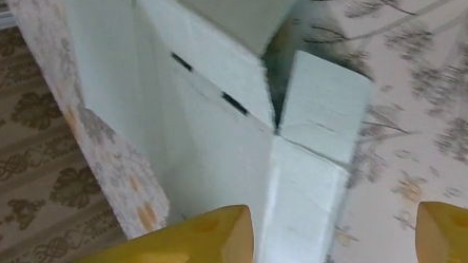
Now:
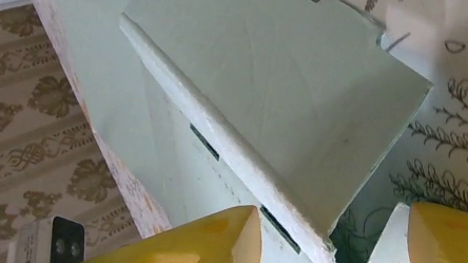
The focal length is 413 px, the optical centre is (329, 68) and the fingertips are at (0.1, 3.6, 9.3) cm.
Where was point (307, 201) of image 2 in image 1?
[249, 43]
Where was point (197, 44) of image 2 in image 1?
out of view
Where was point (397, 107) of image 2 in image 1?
out of view
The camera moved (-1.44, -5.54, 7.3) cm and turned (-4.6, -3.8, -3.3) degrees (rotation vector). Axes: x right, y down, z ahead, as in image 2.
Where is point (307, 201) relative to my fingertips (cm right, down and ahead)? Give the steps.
Same point in image 1: (249, 43)
Lens distortion: small
Corrected for the turn = (249, 43) rotated by (4.6, 3.8, 3.3) degrees = (279, 6)
Disparity in y = 6 - 201 = -195 px
Pixels from centre = 6 - 68 = -62 px
Depth = (focal length · move down - pixels from centre · move ahead) / disparity = (413 · (-5.54) - (-62) · 7.3) / (-195) = (-2288.02 - (-452.6)) / (-195) = -1835.42 / (-195) = 9.4 cm
Right of the camera = (x - centre x) · depth / focal length = (307 - 329) · 9.4 / 413 = -0.5 cm
Down from the camera = (y - centre y) · depth / focal length = (201 - 68) · 9.4 / 413 = 3.0 cm
Offset = (right, down, depth) - fingertips = (-0.5, 3.0, 9.4) - (0.1, 3.6, 9.3) = (-0.6, -0.6, 0.1) cm
Between the fingers? yes
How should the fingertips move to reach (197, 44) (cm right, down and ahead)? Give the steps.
Same point in image 1: out of view, so can't triangulate
Estimated depth ≈ 11.5 cm
Right of the camera = (x - centre x) · depth / focal length = (197 - 329) · 11.5 / 413 = -3.7 cm
Down from the camera = (y - centre y) · depth / focal length = (44 - 68) · 11.5 / 413 = -0.7 cm
Offset = (right, down, depth) - fingertips = (-3.7, -0.7, 11.5) - (0.1, 3.6, 9.3) = (-3.8, -4.3, 2.2) cm
Between the fingers? no
